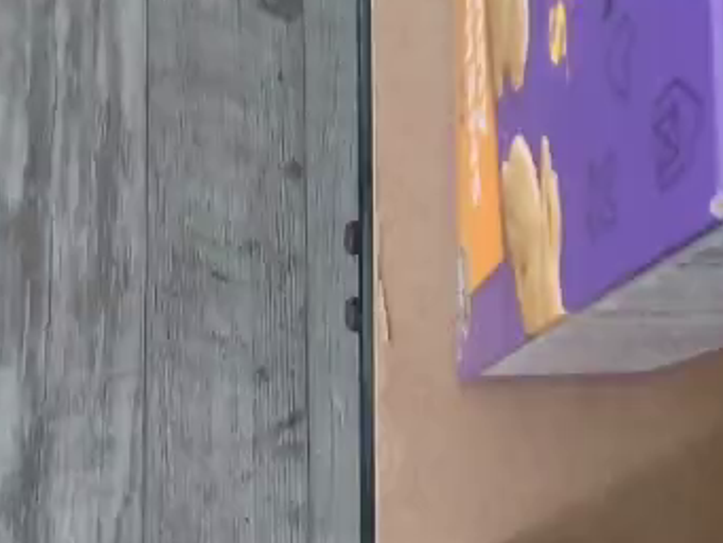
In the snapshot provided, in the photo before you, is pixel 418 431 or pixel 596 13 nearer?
pixel 596 13

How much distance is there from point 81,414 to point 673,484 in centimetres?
17.0

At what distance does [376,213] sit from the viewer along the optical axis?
32.3 centimetres

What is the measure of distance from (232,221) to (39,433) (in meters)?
0.082

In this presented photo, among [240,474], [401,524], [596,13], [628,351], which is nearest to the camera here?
[596,13]

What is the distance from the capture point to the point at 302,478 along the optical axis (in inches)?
14.79

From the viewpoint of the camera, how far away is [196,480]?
0.374m

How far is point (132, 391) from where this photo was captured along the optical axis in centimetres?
37.7

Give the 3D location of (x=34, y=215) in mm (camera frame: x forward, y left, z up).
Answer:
(384, 95, 16)

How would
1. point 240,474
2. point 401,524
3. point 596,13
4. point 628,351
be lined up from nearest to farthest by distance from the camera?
point 596,13, point 628,351, point 401,524, point 240,474

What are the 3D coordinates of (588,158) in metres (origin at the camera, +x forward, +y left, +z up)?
(0.167, -0.030, 0.015)

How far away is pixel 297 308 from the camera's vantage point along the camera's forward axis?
38.4cm

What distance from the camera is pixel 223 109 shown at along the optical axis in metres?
0.393

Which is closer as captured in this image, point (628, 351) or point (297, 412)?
point (628, 351)

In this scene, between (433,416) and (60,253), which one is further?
(60,253)

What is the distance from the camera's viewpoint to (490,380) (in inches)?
12.37

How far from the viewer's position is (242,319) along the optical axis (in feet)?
1.255

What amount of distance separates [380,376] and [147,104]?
12.8 centimetres

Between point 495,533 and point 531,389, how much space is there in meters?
0.036

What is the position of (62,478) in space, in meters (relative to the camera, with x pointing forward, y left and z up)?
(0.372, 0.085, -0.059)

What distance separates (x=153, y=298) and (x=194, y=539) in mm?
71

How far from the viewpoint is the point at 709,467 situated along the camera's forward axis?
31.1 centimetres
